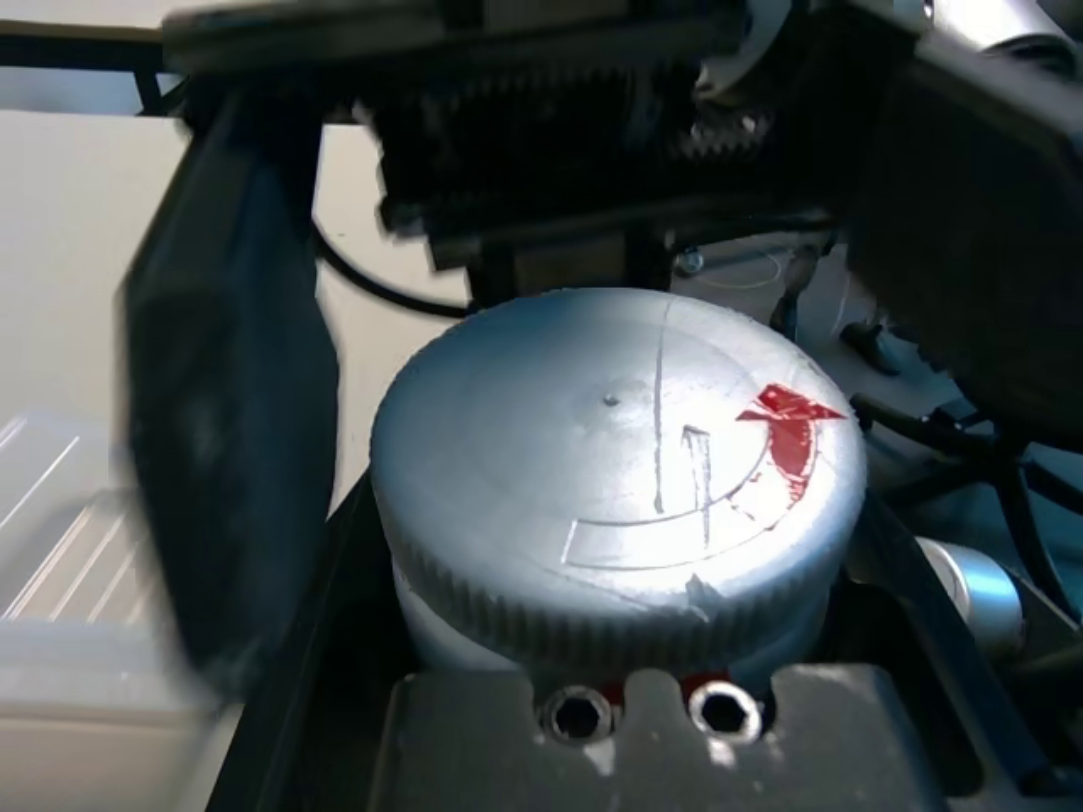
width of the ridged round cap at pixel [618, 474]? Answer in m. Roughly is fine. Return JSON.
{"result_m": 0.06}
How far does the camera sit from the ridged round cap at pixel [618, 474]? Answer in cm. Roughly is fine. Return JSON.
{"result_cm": 8}
